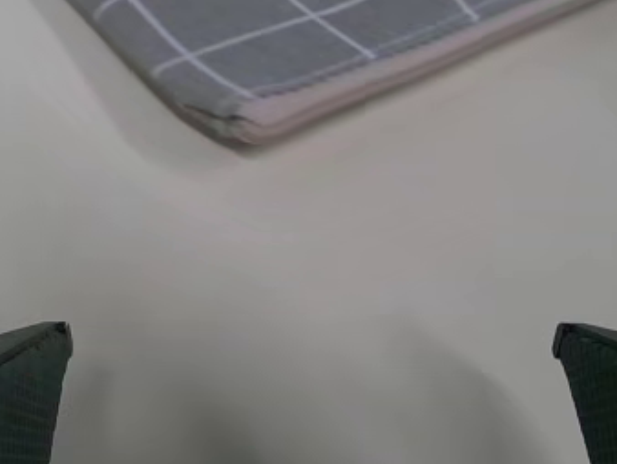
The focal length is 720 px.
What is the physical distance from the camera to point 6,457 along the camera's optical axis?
0.074 meters

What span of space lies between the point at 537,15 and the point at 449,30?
3.8 centimetres

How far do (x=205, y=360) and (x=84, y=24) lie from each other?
0.425 feet

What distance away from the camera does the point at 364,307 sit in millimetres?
154

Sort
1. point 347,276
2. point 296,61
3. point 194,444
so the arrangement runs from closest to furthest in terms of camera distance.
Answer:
point 194,444 → point 347,276 → point 296,61

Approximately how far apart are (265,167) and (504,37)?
9.5 cm

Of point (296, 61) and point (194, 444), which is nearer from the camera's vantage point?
point (194, 444)

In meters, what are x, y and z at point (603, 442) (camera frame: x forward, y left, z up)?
(0.093, -0.037, -0.027)

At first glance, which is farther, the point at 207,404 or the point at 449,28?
the point at 449,28

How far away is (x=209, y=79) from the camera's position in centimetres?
18.5

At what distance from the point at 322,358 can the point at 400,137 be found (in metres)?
0.077

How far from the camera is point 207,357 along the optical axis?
0.456 ft

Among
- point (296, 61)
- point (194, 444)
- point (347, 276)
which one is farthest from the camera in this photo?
point (296, 61)

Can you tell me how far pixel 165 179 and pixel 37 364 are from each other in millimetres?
93

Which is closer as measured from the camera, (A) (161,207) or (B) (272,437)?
(B) (272,437)

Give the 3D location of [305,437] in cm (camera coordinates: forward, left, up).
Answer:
(13.0, 0.1, -3.8)

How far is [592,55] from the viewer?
9.37 inches

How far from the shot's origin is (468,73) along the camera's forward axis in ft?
0.730

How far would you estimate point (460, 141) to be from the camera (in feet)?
0.655

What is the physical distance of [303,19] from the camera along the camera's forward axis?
0.671 feet

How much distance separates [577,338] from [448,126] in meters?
0.110

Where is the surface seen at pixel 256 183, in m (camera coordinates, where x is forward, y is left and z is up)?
(0.178, 0.013, 0.012)

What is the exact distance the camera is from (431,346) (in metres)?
0.148
